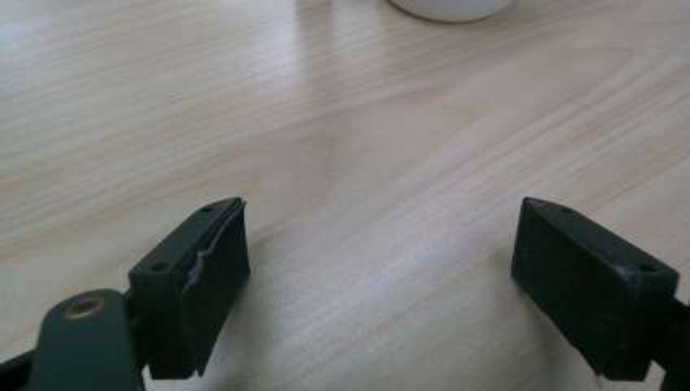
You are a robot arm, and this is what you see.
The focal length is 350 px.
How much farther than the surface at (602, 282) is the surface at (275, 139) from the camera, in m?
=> 0.063
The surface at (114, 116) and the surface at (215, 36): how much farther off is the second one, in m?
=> 0.022
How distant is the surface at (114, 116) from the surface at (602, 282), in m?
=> 0.156
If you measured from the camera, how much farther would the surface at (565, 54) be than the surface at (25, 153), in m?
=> 0.026
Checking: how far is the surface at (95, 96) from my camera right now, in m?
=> 0.136
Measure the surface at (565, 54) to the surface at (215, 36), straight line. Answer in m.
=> 0.151
